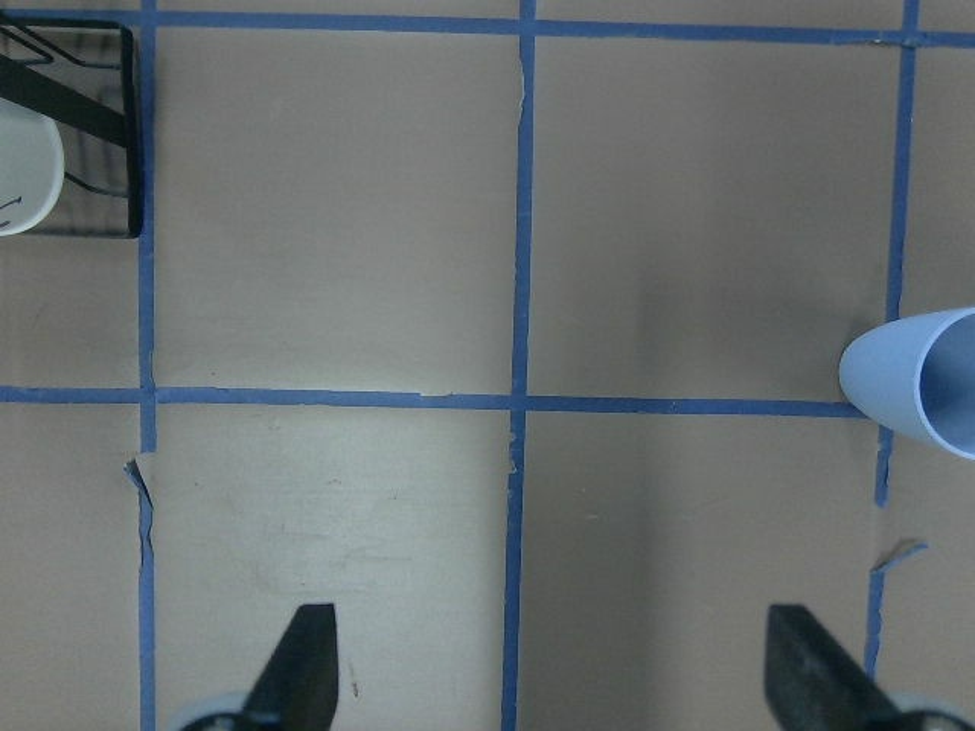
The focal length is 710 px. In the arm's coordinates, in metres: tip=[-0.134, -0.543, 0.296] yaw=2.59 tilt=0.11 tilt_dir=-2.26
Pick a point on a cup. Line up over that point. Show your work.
Cup: at (908, 369)
Where the gripper would land: (508, 452)
Error right in the picture ≈ 0.204 m
Error up in the picture ≈ 0.053 m
Picture right, in the arm's axes = (cos(yaw), sin(yaw)) = (cos(2.59), sin(2.59)) = (-0.852, 0.524)
Picture up, in the arm's axes = (-sin(yaw), cos(yaw)) = (-0.524, -0.852)
Move = error right · picture right + error up · picture up = 0.204 · (-0.852, 0.524) + 0.053 · (-0.524, -0.852) = (-0.202, 0.062) m
Target = tip + move = (-0.134, -0.543) + (-0.202, 0.062) = (-0.336, -0.481) m
Length of the move = √((-0.202)² + 0.062²) = 0.211 m
Lined up before the move (within 0.02 m)? 0.211 ≥ 0.02, so no
